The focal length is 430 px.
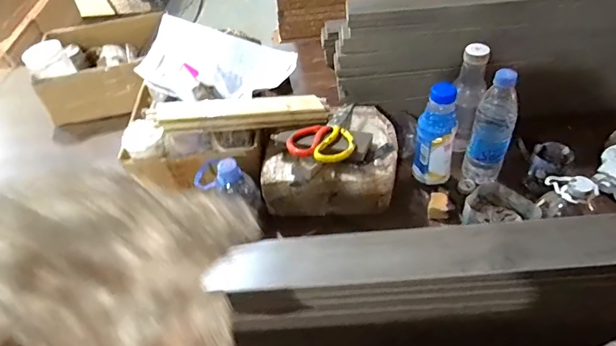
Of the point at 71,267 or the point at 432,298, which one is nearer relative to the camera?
the point at 71,267

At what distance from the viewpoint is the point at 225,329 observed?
30.2 cm

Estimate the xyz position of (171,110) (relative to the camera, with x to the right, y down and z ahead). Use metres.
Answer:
(-0.249, -0.112, 0.778)

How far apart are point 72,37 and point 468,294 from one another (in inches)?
43.15

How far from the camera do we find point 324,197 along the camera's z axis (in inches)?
28.49

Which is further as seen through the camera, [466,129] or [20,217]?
[466,129]

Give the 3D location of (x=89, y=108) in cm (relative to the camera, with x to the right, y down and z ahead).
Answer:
(-49.6, -14.6, 96.2)

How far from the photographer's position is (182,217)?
0.225 meters

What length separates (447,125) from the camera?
0.701 meters

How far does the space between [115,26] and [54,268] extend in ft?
3.604

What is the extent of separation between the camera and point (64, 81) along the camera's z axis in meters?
0.925

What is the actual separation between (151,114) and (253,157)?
0.178 m

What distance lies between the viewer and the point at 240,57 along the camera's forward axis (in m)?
0.872

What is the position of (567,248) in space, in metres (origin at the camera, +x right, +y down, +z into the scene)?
(0.258, 0.075, 0.429)

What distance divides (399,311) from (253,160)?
14.48 inches

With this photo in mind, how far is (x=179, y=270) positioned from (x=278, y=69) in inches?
27.70

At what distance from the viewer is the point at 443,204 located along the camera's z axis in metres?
0.724

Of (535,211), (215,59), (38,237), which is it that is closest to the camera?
(38,237)

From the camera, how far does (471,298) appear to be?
460mm

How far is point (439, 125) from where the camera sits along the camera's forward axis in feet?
2.306

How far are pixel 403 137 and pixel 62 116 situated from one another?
29.92 inches

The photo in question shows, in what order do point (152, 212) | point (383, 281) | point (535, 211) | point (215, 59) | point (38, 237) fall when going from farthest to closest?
point (215, 59), point (535, 211), point (383, 281), point (152, 212), point (38, 237)

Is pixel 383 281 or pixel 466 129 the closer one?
pixel 383 281
